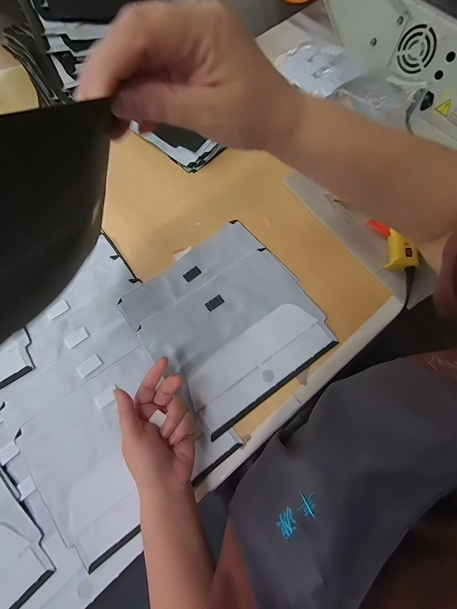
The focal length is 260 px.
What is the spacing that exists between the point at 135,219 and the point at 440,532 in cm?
51.2

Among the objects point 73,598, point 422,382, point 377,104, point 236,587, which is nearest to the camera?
point 236,587

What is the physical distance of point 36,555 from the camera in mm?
319

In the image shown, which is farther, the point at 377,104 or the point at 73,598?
the point at 377,104

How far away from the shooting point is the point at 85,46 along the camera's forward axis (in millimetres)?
469

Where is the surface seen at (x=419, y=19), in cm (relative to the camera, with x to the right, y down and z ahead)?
(34.8, -52.0, 48.0)

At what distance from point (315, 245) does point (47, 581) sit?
22.87 inches

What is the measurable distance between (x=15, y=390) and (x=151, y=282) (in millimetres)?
245

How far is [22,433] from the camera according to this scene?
14.17 inches

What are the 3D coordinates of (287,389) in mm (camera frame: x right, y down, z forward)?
(86, 124, 383)

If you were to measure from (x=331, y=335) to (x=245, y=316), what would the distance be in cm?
13.4

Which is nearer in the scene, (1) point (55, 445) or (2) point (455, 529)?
(2) point (455, 529)

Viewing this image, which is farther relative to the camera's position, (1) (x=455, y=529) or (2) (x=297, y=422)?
(2) (x=297, y=422)

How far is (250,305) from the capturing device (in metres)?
0.42

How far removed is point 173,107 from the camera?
154 mm

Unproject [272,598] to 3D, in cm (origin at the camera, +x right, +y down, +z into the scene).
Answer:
(3.0, 19.9, 17.8)

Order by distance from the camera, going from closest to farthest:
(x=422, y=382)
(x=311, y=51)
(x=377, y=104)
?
1. (x=422, y=382)
2. (x=377, y=104)
3. (x=311, y=51)

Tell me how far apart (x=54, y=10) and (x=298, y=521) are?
0.76m

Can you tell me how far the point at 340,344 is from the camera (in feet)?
1.32

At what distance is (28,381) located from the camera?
378 millimetres

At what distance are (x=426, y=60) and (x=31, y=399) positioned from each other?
912 mm

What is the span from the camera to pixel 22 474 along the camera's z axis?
34.6 centimetres

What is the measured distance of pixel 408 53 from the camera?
0.52m
